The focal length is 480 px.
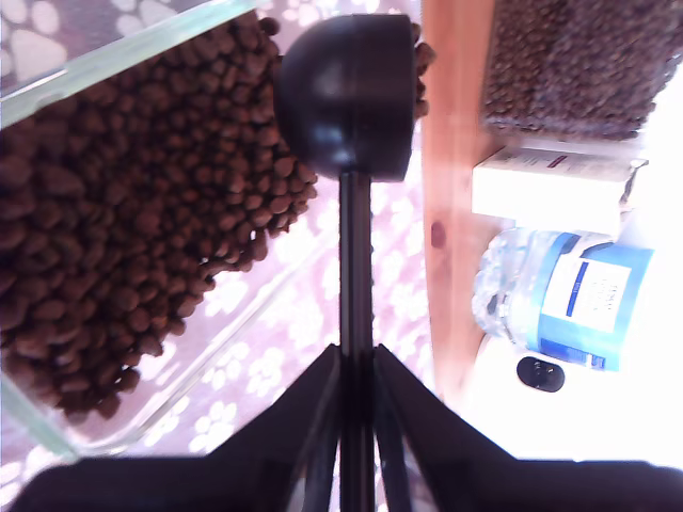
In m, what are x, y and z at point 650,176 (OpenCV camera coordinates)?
(0.327, -0.089, 0.527)

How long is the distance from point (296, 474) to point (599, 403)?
0.650m

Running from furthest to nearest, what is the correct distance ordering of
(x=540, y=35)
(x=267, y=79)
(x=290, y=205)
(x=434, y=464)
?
1. (x=540, y=35)
2. (x=290, y=205)
3. (x=267, y=79)
4. (x=434, y=464)

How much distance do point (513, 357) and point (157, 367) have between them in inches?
20.14

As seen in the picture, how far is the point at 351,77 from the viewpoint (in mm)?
119

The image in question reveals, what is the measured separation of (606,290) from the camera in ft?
1.659

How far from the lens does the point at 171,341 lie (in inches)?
10.30

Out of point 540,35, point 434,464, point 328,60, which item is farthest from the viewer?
point 540,35

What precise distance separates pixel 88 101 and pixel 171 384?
15.9cm

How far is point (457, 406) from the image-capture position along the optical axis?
0.666 m

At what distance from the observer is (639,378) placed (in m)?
0.570

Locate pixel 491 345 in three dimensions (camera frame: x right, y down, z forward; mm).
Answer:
(196, 119, 667)

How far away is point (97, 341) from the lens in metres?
0.176

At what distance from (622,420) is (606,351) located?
0.531 ft

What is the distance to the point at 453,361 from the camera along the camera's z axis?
61.0 cm

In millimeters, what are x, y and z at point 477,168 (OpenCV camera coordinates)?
(140, -99, 527)

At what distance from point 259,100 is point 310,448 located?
170 millimetres

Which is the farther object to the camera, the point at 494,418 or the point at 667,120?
the point at 494,418

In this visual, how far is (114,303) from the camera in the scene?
17.9 cm

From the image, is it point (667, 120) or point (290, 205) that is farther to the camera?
point (667, 120)

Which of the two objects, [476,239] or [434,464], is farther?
[476,239]

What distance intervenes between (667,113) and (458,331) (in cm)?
32.3

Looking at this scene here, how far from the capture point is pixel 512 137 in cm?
54.8
